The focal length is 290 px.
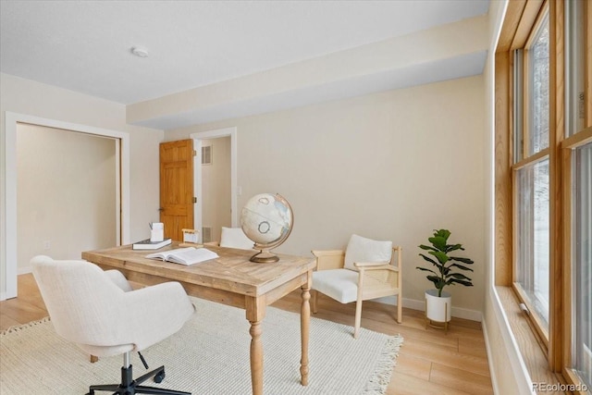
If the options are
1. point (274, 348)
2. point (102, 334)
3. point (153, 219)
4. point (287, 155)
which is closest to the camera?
point (102, 334)

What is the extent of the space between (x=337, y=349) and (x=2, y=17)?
11.4ft

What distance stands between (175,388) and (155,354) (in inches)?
18.3

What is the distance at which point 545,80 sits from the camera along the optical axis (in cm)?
128

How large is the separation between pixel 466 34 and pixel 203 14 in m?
1.98

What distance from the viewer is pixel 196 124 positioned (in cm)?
436

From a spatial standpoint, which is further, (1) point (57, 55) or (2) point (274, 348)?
(1) point (57, 55)

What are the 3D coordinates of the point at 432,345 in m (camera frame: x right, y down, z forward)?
(1.04, 1.13, 2.17)

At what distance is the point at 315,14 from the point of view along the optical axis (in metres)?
2.11

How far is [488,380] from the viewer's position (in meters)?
1.76

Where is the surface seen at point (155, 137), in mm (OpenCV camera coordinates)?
(-2291, -983, 4660)

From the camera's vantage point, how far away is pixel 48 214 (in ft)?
14.4

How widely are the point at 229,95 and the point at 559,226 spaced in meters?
3.12

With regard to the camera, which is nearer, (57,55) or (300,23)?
(300,23)

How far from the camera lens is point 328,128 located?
10.9 ft

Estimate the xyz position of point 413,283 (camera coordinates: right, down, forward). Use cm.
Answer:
(118, 87, 287)

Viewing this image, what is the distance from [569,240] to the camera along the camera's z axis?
0.88m

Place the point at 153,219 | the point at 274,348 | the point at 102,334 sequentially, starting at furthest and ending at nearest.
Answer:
1. the point at 153,219
2. the point at 274,348
3. the point at 102,334

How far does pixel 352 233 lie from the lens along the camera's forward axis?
3.19 meters

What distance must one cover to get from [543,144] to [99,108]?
15.5ft

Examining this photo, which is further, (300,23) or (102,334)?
(300,23)

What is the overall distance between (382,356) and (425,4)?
8.17ft

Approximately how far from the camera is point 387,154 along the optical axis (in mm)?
2982
